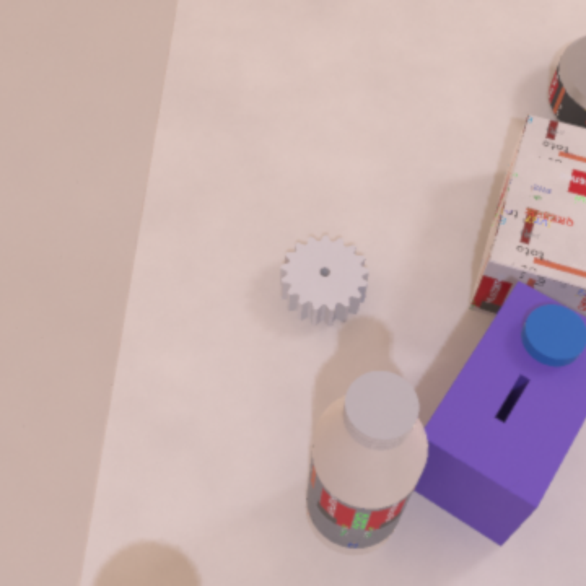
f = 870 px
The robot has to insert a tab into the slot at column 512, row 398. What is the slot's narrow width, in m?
0.006

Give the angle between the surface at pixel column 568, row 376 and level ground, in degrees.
0

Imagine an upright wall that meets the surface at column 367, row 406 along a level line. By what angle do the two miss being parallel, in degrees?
90

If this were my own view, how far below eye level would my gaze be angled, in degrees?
60

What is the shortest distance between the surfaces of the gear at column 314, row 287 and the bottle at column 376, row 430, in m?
0.088

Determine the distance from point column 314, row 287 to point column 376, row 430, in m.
0.190

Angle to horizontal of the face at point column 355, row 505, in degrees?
90

